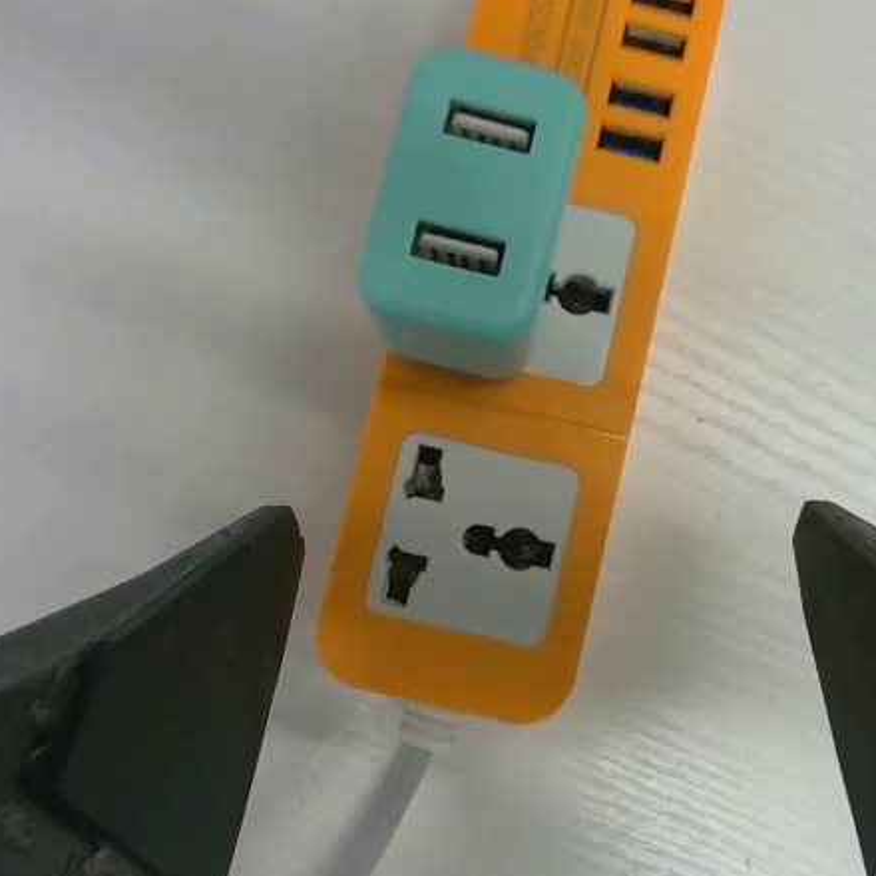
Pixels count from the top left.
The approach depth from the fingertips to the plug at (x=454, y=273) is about 0.9 cm.
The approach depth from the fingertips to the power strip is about 1.5 cm.
